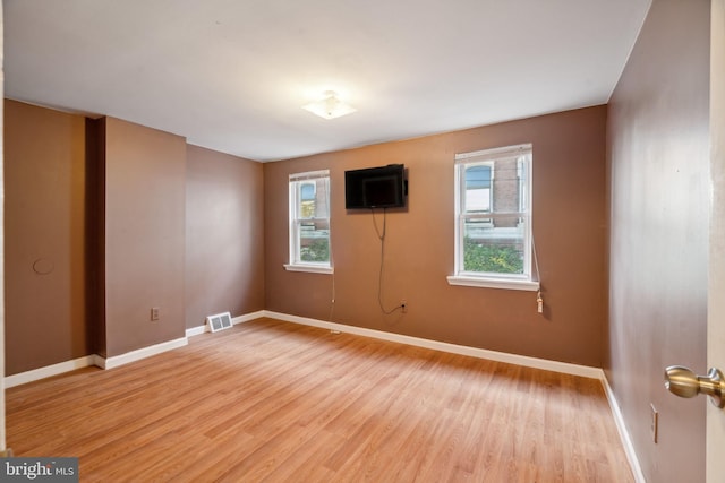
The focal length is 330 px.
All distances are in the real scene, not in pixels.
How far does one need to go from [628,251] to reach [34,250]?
4.49 metres

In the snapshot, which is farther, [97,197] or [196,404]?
[97,197]

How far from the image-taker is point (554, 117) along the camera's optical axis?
2.91 meters

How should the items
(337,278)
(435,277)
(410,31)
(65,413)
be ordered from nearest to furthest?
(410,31) < (65,413) < (435,277) < (337,278)

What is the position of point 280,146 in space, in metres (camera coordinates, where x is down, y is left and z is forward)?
(-1.18, 1.02, 4.02)

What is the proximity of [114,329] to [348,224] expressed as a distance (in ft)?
8.63

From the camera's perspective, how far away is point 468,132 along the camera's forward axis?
3330 mm

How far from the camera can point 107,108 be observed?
9.30 ft

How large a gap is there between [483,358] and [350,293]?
169cm

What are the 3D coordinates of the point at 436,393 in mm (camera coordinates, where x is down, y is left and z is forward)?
(1211, -592, 2594)

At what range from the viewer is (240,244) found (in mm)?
4590

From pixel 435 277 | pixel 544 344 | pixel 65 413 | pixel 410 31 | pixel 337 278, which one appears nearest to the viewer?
pixel 410 31

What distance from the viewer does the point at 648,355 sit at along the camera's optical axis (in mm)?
1574

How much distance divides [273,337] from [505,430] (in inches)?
107

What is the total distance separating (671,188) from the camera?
4.37 feet

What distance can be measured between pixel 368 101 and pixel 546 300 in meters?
2.37

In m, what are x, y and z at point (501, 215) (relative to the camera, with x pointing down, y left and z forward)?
(-0.26, -1.38, 3.22)

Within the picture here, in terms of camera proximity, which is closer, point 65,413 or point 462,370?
point 65,413

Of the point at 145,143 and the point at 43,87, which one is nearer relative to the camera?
the point at 43,87

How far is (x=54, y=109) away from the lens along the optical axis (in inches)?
113

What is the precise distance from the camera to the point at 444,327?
3.48 metres

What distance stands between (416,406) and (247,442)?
1.17 metres

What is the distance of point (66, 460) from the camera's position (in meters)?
1.75
